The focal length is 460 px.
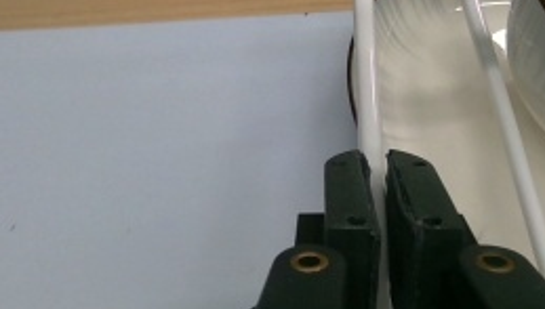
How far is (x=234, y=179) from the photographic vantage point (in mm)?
185

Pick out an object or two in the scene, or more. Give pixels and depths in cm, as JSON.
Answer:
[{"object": "thin white chopstick", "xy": [365, 70], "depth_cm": 11.8}, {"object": "white ribbed plate", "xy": [428, 70], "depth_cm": 19.8}]

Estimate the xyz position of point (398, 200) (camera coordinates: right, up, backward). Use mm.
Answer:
(24, -9, -83)

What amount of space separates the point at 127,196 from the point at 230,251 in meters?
0.047

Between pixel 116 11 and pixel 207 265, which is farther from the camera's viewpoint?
pixel 116 11

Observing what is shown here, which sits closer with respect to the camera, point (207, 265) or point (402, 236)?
point (402, 236)

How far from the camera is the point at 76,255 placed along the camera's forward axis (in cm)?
17.3

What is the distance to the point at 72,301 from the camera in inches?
6.47

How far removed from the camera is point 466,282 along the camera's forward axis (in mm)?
64

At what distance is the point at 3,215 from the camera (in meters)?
0.184

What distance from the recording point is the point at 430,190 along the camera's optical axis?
0.083 meters

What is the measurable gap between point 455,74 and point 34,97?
0.186 metres

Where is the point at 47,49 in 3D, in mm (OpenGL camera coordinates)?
(-104, 49, -229)

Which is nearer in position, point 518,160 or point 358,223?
point 358,223

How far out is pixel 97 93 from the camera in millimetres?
213

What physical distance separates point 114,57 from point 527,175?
0.188m

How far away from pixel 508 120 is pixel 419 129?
3.7 cm

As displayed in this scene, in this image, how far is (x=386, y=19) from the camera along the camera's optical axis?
19.3 centimetres
